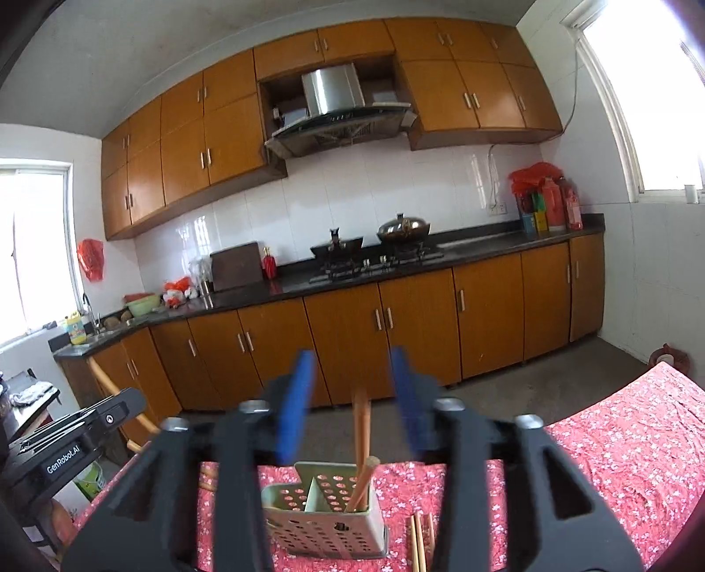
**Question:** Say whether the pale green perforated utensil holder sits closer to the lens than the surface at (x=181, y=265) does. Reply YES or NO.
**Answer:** YES

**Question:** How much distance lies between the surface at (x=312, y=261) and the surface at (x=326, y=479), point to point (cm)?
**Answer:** It's about 165cm.

